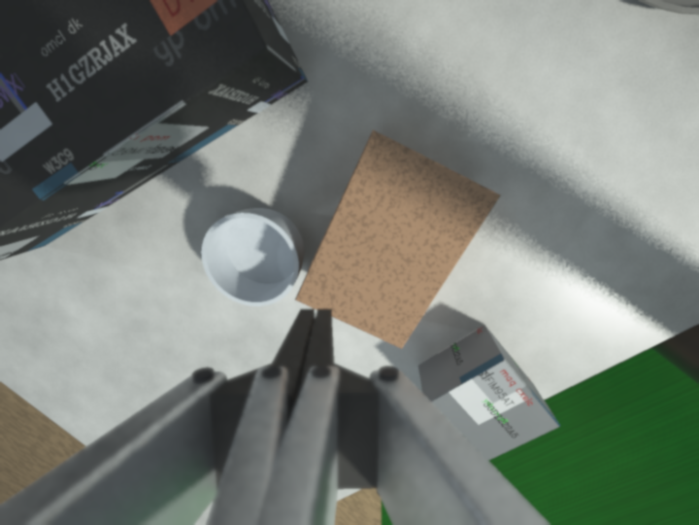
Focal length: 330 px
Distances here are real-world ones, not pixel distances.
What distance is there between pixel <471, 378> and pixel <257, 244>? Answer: about 164mm
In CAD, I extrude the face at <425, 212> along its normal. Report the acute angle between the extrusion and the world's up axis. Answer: about 0 deg
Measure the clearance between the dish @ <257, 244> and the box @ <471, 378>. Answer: about 114mm
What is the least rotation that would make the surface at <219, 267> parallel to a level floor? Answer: about 87 deg
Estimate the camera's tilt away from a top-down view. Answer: about 21 deg
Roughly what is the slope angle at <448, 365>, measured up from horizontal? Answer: about 90 deg
